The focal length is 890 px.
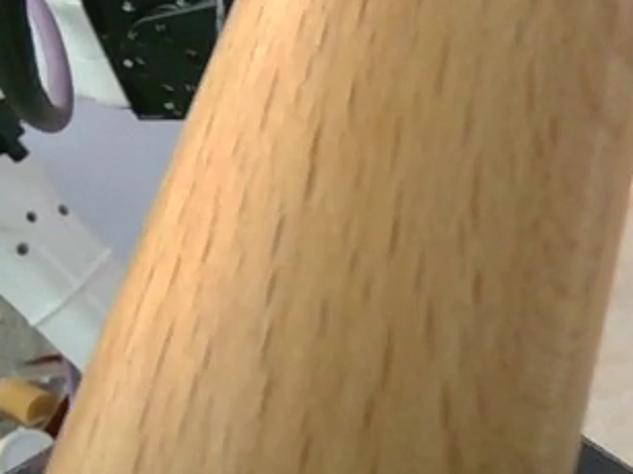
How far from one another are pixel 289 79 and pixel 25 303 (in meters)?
0.460

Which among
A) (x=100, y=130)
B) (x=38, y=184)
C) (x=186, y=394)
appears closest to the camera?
(x=186, y=394)

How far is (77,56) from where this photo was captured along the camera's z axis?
1.141 feet

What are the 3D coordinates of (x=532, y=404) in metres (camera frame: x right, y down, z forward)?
(0.020, 0.015, 0.081)

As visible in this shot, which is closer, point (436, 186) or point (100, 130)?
point (436, 186)

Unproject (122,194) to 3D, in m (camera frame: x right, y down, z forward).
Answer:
(-0.183, -0.040, 0.854)

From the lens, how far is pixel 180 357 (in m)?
0.079

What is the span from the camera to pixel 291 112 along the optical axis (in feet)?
0.285

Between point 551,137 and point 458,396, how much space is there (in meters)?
0.028

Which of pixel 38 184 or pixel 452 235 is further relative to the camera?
pixel 38 184

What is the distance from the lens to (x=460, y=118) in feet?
0.277

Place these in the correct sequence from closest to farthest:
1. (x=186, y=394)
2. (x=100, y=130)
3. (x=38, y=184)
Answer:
(x=186, y=394)
(x=38, y=184)
(x=100, y=130)

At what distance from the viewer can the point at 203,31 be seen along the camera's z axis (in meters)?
0.302

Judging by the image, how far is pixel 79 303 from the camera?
520 mm

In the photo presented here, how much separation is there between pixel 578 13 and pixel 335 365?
1.88 inches

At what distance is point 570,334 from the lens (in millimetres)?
86

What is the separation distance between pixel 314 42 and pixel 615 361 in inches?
21.69

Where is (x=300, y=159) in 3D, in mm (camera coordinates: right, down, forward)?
(-1, -7, 84)

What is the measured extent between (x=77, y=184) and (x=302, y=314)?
810 millimetres

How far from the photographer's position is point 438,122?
0.084 m

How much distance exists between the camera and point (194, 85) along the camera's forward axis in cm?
32.0

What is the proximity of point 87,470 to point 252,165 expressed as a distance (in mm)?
31

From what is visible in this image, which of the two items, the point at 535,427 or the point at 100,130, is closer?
the point at 535,427
